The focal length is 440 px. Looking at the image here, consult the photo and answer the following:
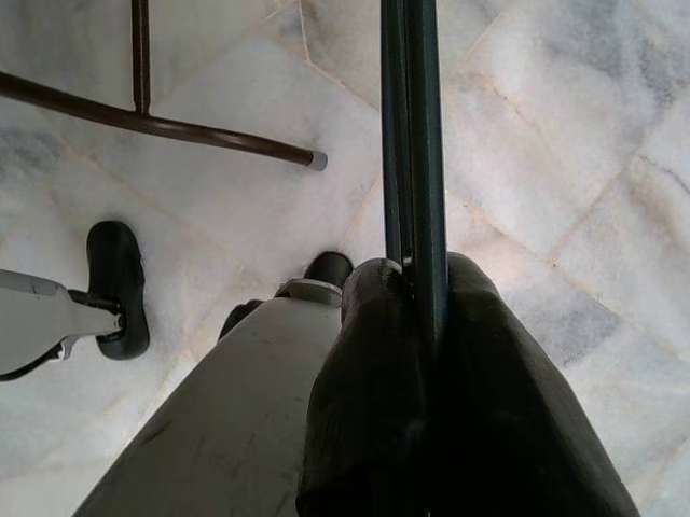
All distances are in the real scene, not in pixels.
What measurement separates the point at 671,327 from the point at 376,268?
2.335 ft

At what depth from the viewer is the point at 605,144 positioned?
596 mm

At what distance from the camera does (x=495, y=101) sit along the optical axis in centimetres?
58.9

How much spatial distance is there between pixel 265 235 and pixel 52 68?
366 mm

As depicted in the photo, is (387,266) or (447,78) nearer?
(387,266)

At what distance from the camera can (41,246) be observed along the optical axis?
0.610m

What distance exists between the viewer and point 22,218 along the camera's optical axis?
1.992ft

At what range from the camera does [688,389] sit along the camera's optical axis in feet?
2.051

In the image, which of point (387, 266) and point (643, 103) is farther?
point (643, 103)

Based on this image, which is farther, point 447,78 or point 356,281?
point 447,78

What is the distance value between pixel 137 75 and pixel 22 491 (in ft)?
2.004

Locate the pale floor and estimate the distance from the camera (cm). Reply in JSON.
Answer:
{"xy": [518, 140], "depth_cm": 59.4}

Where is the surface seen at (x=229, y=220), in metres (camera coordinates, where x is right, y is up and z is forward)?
(-0.160, 0.047, 0.605)

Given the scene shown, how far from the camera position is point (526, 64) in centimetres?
58.5

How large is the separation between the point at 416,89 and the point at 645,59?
27.30 inches

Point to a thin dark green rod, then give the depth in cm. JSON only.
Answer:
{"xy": [413, 129], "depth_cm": 7.0}

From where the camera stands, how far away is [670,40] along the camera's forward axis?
0.587 m

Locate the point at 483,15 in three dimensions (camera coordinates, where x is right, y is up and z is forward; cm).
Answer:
(18.6, 32.0, 58.0)

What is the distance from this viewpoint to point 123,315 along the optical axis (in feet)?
1.955
